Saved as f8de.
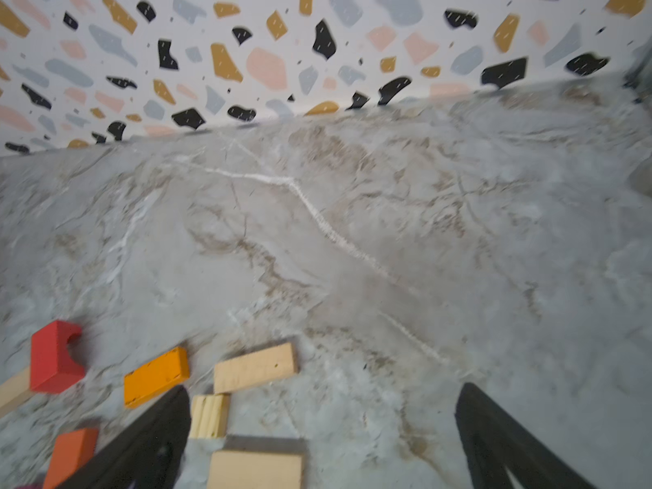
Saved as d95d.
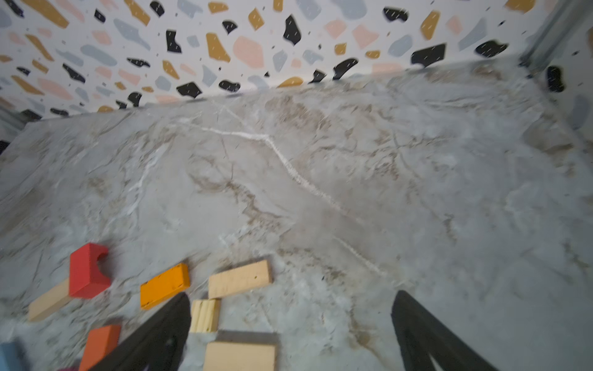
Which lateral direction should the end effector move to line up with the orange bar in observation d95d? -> left
